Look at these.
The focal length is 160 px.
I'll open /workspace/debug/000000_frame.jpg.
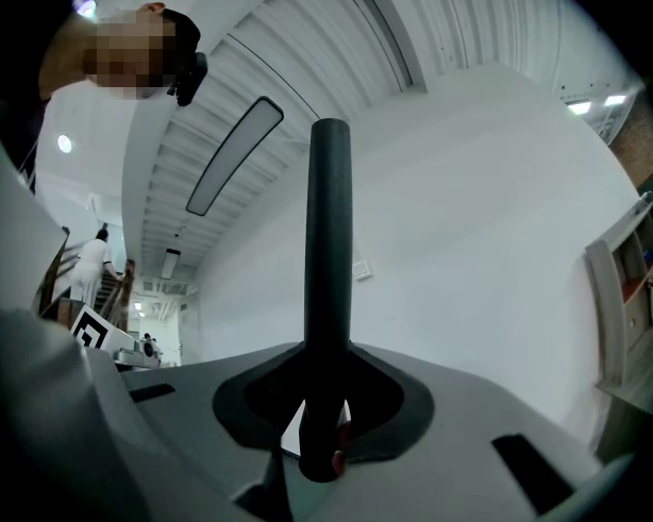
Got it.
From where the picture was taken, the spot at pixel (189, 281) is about two hundred seventy-six centimetres away.
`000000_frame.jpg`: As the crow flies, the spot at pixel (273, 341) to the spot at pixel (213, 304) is one hundred thirty-eight centimetres.
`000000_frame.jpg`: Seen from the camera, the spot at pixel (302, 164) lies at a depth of one hundred thirty-six centimetres.
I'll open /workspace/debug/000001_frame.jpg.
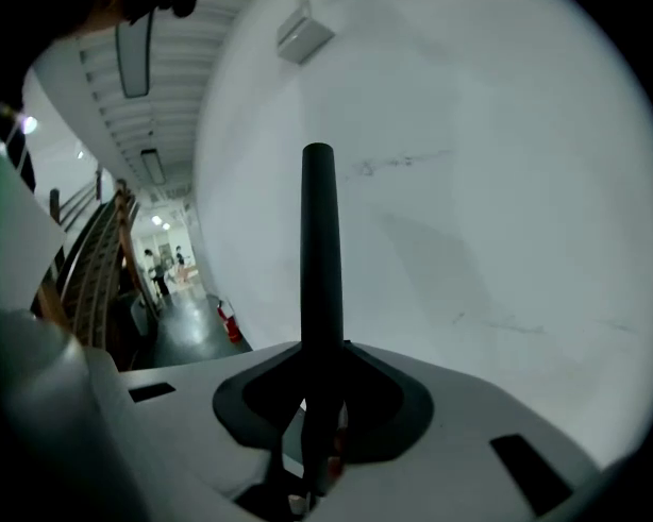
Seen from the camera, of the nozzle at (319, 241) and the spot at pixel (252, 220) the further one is the spot at pixel (252, 220).
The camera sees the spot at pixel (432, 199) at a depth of twelve centimetres.
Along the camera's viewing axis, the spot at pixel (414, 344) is seventeen centimetres out.
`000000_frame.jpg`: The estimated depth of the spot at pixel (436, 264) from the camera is sixty-three centimetres.
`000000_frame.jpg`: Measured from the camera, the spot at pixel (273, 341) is one hundred eight centimetres away.
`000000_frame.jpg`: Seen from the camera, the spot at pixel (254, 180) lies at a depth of one hundred fifty-one centimetres.
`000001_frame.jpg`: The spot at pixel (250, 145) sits thirty-three centimetres from the camera.
